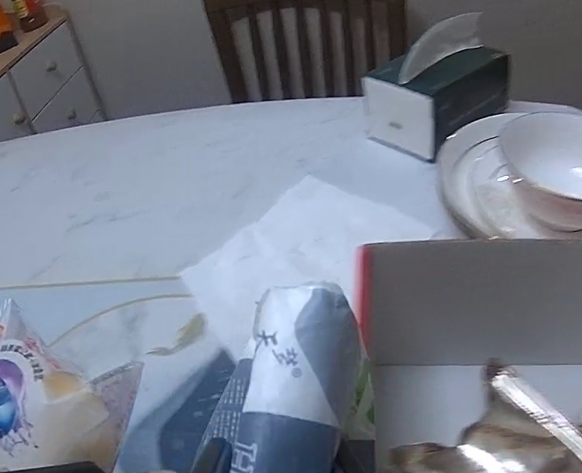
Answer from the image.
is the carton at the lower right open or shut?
The carton is open, with a shiny wrapped item visible inside.
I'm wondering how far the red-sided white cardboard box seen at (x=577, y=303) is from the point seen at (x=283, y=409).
Best guess: 26.2cm.
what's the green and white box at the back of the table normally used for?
It's used for holding and dispensing tissues.
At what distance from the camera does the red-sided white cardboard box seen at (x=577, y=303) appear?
The camera is 30.4cm from the red-sided white cardboard box seen at (x=577, y=303).
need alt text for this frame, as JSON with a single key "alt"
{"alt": "Wrist-camera view of a pale marble-look table with a wrapped item at the gripper, an open carton, a tissue box and white dishes."}
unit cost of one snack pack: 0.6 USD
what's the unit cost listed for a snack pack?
The listed unit cost is 0.6 USD per snack pack.
